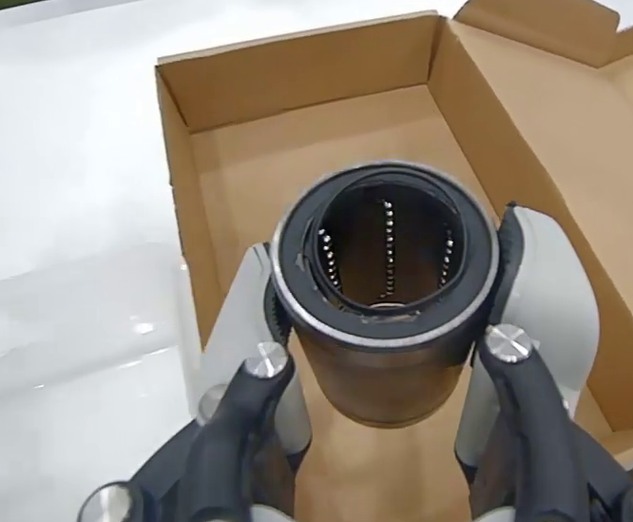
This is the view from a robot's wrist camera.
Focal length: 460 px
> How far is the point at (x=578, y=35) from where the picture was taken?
The point at (x=578, y=35) sits about 36.9 cm away.
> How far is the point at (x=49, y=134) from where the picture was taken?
The point at (x=49, y=134) sits about 39.4 cm away.
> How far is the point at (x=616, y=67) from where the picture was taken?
The point at (x=616, y=67) sits about 40.2 cm away.
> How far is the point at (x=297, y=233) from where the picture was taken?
The point at (x=297, y=233) sits about 11.3 cm away.
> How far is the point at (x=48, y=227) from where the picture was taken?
The point at (x=48, y=227) sits about 35.4 cm away.
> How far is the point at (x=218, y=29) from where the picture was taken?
The point at (x=218, y=29) sits about 43.9 cm away.
